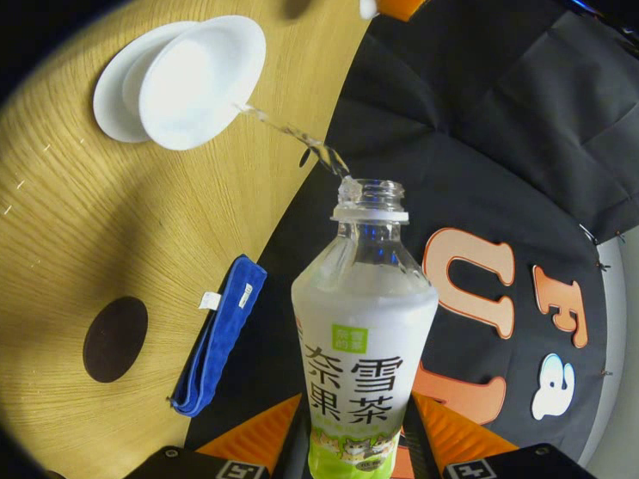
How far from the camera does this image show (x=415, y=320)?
0.083 metres

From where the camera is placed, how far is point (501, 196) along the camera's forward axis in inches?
25.91

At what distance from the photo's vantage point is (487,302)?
56.9 cm

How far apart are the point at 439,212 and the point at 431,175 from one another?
121 mm

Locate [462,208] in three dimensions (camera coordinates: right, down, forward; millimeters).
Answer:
(371, -103, 652)

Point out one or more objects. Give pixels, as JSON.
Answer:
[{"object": "uncapped water bottle", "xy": [362, 335]}, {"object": "blue cloth", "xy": [218, 344]}, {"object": "coaster", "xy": [115, 338]}, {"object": "teacup", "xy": [197, 77]}]

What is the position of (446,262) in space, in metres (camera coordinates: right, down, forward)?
(0.304, 0.058, 0.604)

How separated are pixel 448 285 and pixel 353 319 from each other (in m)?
0.585

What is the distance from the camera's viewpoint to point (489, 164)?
0.689 metres

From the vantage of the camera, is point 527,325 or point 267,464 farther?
point 527,325

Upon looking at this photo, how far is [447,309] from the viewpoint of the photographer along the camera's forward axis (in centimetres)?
55.3

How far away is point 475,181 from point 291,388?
29.65 inches

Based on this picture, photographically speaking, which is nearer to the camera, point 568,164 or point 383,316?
point 383,316

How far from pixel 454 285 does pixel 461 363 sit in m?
0.212

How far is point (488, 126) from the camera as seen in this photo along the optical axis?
0.688 metres

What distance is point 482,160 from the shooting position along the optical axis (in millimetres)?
689

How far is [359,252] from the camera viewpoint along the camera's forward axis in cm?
9.4

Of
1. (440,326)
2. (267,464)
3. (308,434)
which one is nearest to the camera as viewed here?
(267,464)
